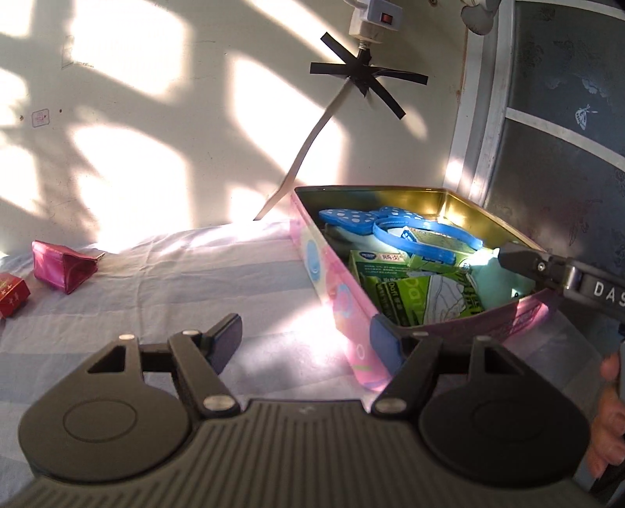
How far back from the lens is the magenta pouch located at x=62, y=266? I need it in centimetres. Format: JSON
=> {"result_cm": 25.7}
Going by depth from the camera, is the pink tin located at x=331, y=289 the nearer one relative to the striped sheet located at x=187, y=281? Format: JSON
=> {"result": true}
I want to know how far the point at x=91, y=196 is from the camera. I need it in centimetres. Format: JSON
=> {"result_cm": 35.0}
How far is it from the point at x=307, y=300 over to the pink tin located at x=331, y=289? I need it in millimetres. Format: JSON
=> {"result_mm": 51}
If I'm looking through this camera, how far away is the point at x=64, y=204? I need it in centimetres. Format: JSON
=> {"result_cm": 33.6}
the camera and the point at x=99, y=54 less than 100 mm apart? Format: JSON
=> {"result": false}
